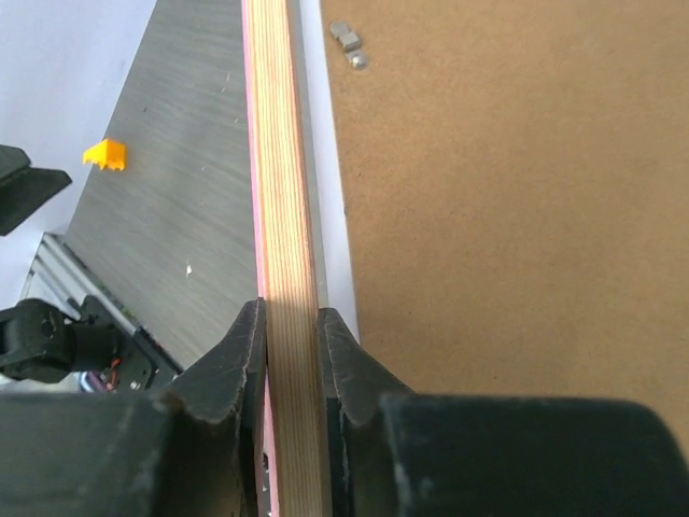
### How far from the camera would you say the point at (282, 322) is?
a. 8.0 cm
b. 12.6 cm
b

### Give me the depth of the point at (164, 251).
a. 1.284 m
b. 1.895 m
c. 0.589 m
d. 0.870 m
c

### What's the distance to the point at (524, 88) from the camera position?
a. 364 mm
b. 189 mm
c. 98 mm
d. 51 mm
b

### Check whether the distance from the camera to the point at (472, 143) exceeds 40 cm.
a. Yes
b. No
b

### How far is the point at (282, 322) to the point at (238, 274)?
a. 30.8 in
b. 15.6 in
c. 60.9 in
b

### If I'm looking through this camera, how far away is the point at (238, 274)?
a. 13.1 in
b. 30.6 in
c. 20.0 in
c

